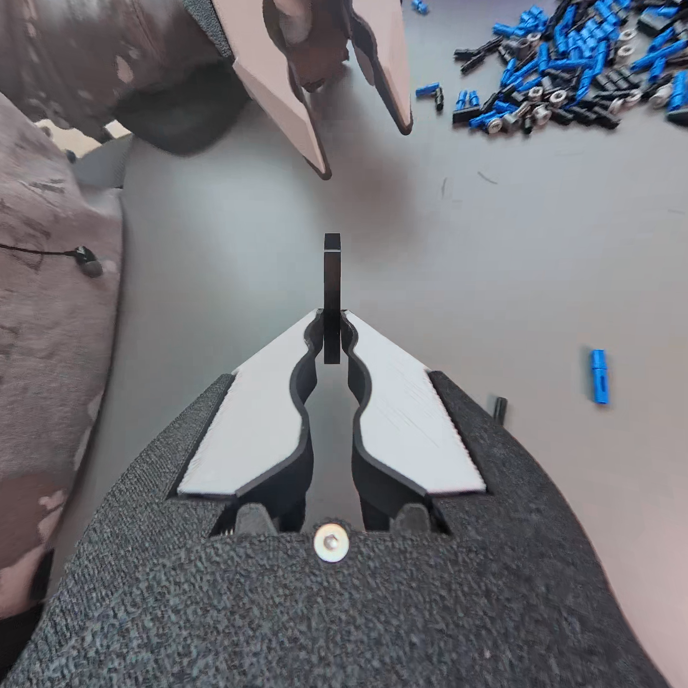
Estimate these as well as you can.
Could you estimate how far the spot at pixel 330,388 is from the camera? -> Around 176 mm.
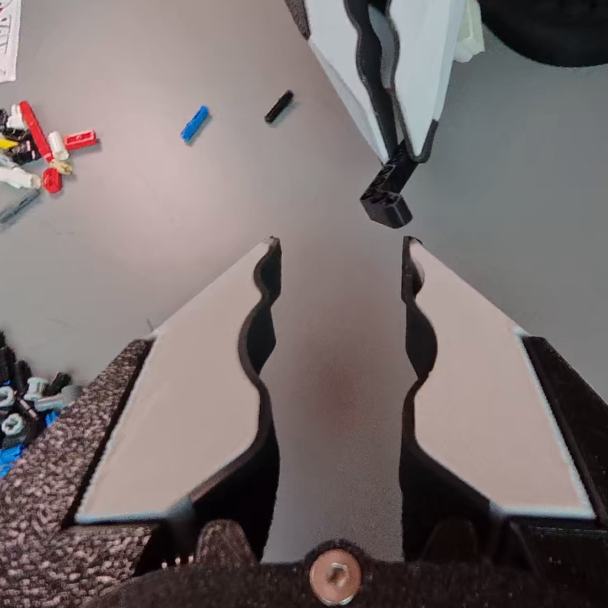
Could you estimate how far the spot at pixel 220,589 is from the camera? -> Around 53 mm.
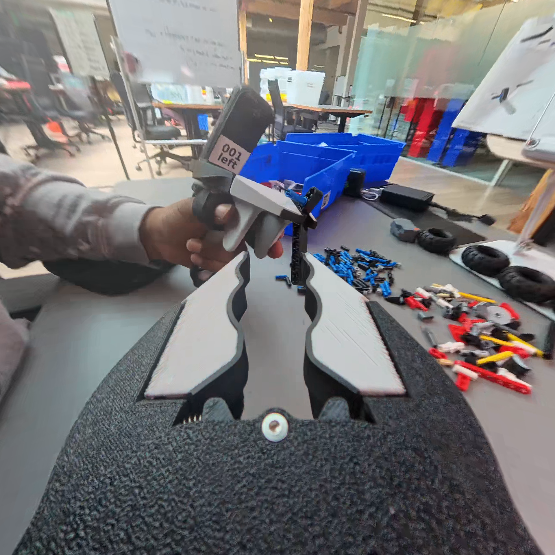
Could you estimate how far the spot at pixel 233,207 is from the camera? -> Around 189 mm.
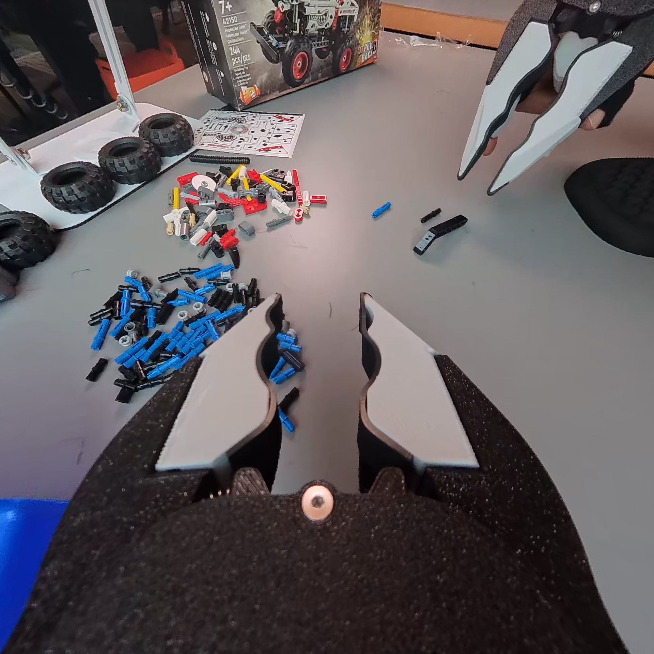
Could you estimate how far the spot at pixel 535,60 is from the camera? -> Around 200 mm.
